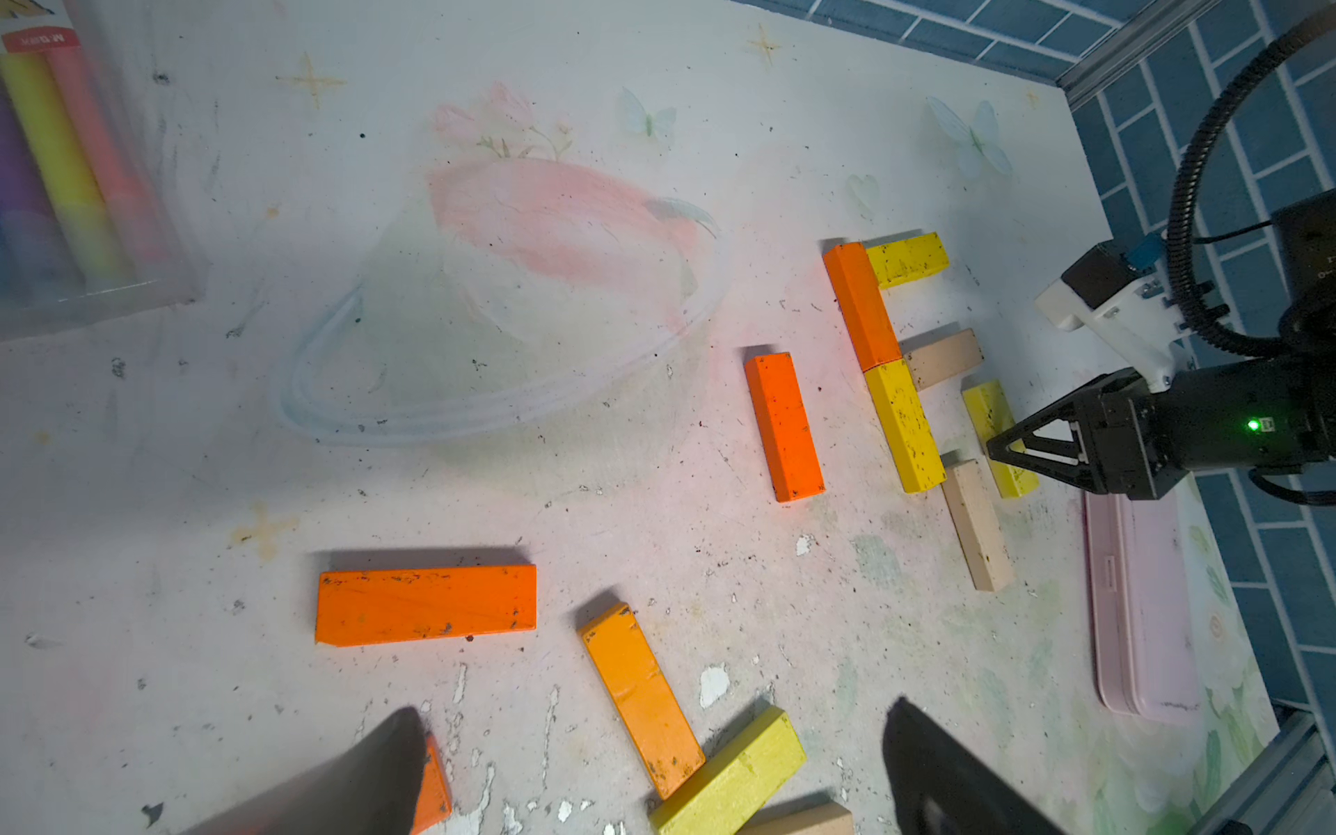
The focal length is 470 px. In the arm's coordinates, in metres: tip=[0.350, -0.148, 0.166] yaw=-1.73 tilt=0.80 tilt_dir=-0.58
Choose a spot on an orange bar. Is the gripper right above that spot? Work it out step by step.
Orange bar: at (614, 639)
Going straight down, the gripper lands at: (538, 628)
Gap right in the image ≈ 0.037 m
Gap up in the image ≈ -0.006 m
Image right, in the arm's axes = (cos(yaw), sin(yaw)) = (cos(-1.73), sin(-1.73)) = (-0.159, -0.987)
Image up, in the arm's axes = (-sin(yaw), cos(yaw)) = (0.987, -0.159)
Move = gap right × image right + gap up × image up = 0.037 × (-0.159, -0.987) + (-0.006) × (0.987, -0.159) = (-0.012, -0.036) m
Goal = tip + move = (0.350, -0.148) + (-0.012, -0.036) = (0.338, -0.184) m
Length of the move = √((-0.012)² + (-0.036)²) = 0.038 m
Lined up (within 0.02 m)? 0.038 ≥ 0.02, so no
